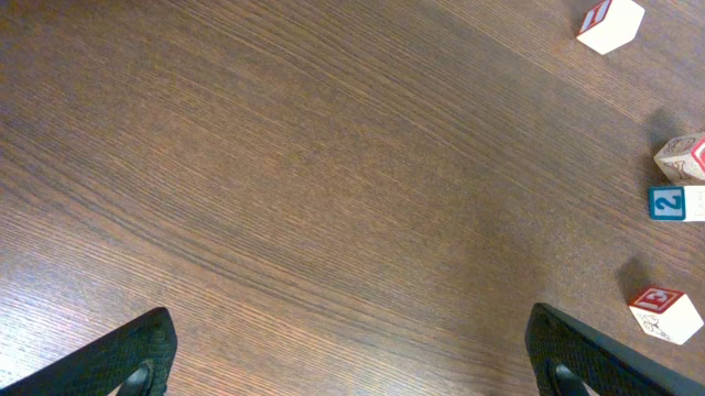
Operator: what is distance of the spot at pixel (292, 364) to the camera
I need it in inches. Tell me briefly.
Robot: 10.4 inches, roughly.
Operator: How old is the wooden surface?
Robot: Can't tell from the photo.
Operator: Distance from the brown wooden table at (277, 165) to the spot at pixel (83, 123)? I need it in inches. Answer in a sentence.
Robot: My estimate is 5.3 inches.
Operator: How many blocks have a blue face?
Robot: There is one block with a blue face.
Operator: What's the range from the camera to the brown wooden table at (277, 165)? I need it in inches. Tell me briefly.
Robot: Maybe 10.6 inches.
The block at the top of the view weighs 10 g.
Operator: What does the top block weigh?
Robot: The top block weighs 10 g.
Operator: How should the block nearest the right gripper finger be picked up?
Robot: Grip gently by opposite sides.
